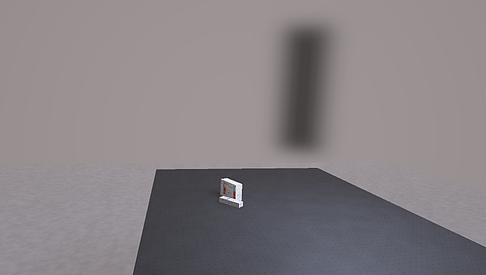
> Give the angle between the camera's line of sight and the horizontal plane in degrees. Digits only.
7
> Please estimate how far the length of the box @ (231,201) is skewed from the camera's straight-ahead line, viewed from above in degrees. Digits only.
55
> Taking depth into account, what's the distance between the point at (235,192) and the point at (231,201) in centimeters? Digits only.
4.5
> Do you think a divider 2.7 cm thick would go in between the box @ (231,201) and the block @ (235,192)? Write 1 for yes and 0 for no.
0
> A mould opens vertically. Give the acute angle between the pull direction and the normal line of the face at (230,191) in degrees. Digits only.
90
